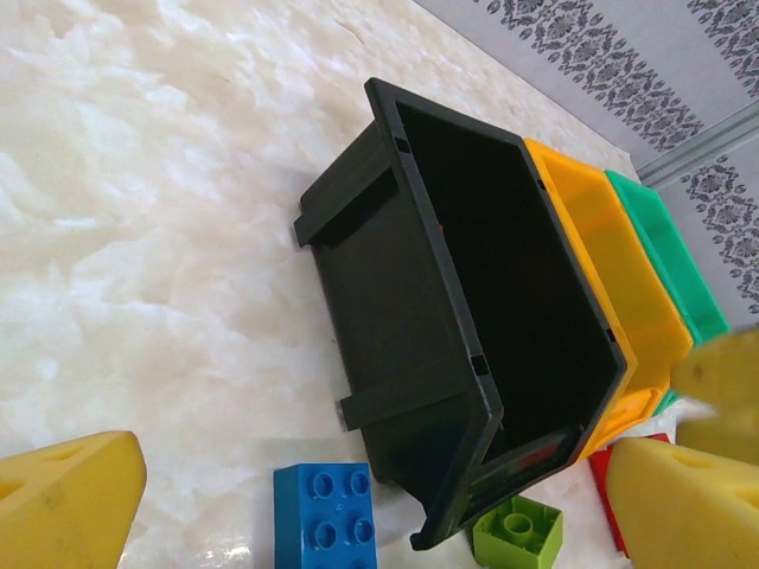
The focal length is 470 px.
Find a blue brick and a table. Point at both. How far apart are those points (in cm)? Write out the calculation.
Blue brick: at (326, 516), depth ≈ 16.3 cm
Table: at (142, 237), depth ≈ 18.5 cm
Offset in the image plane ≈ 12.5 cm
Depth offset = 18.5 − 16.3 = 2.2 cm
Total distance = √(offset in the image plane² + depth offset²) = √(12.5² + 2.2²) = 12.7 cm
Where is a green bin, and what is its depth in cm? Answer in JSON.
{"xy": [670, 255], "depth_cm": 41.1}
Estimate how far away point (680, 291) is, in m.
0.408
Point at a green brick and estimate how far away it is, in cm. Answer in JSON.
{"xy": [520, 531], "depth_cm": 21.8}
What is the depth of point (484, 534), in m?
0.212
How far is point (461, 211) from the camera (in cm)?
29.2
